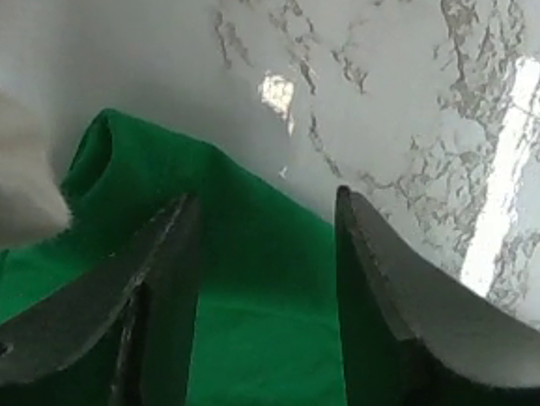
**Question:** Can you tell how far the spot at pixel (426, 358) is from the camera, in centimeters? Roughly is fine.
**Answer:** 7 centimeters

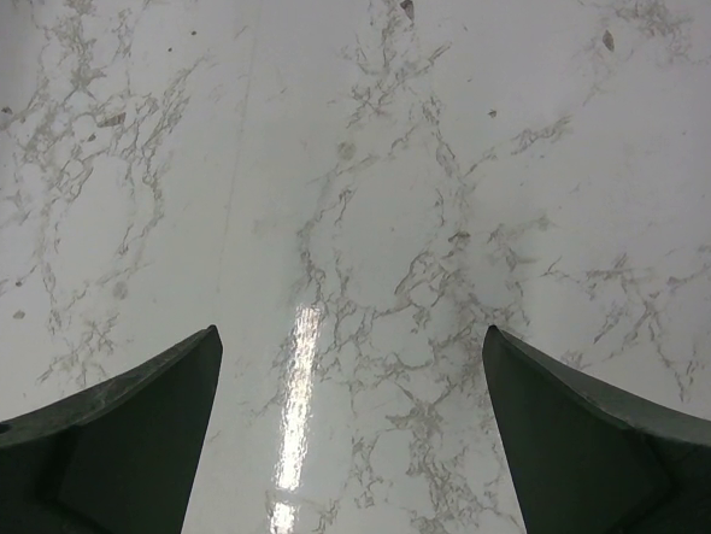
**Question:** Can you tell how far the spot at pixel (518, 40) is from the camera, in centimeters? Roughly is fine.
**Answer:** 30 centimeters

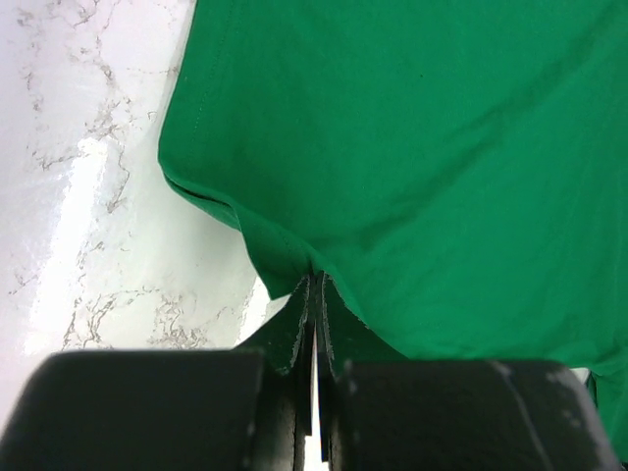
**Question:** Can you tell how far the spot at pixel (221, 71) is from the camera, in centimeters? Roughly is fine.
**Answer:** 19 centimeters

